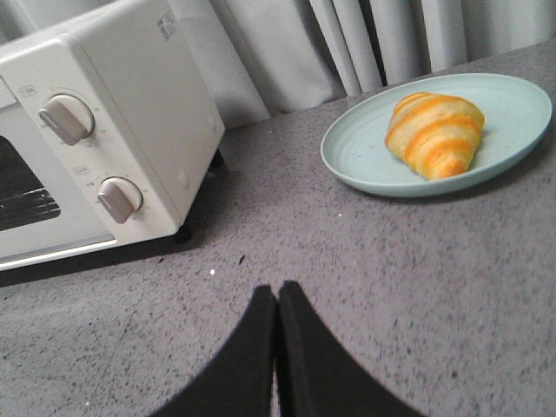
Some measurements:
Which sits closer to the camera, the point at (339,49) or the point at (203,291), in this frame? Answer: the point at (203,291)
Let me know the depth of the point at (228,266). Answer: 36.5 cm
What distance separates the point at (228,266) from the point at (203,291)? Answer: 3.0 cm
